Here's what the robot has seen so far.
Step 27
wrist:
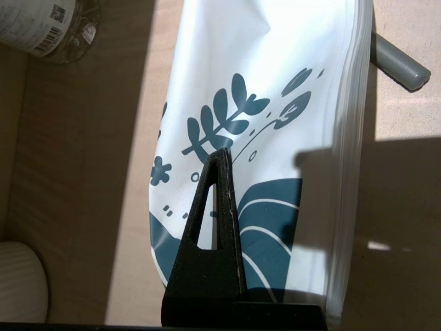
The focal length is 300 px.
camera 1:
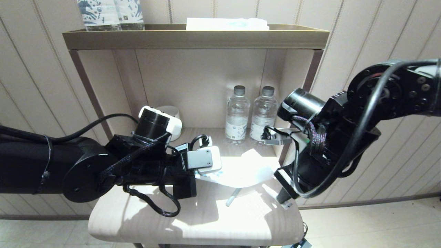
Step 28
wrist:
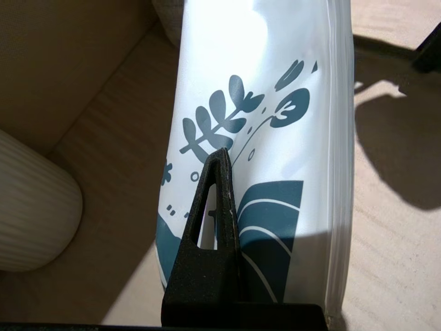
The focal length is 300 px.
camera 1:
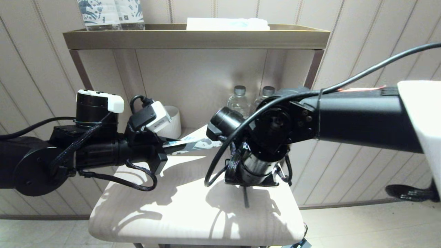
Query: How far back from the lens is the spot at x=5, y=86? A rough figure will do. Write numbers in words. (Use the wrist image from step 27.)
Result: twenty-six centimetres
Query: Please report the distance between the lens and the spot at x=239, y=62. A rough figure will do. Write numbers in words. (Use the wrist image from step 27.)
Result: fifteen centimetres
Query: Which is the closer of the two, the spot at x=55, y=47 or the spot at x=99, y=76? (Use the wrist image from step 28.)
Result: the spot at x=55, y=47
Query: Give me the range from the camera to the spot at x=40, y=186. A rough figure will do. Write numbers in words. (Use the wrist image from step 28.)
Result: twenty centimetres
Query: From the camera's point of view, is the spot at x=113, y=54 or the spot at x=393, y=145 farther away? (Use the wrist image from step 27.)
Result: the spot at x=113, y=54
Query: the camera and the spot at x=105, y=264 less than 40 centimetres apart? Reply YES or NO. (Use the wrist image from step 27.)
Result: YES
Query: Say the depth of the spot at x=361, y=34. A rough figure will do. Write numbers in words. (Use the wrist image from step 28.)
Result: twenty-seven centimetres
